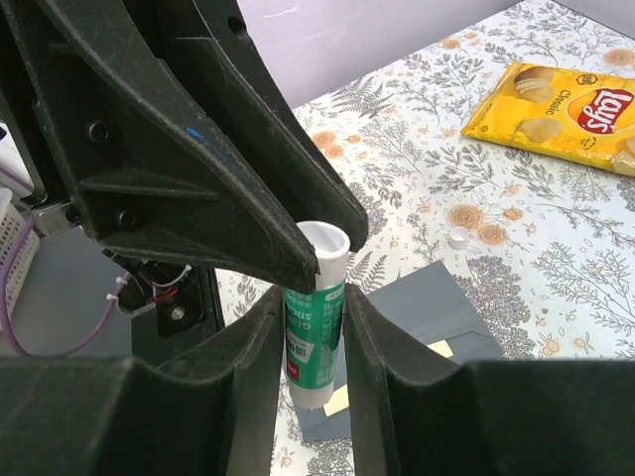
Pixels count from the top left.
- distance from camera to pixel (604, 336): 37cm.
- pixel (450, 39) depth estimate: 71cm.
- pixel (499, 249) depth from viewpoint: 45cm.
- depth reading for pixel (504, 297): 42cm.
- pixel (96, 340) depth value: 55cm.
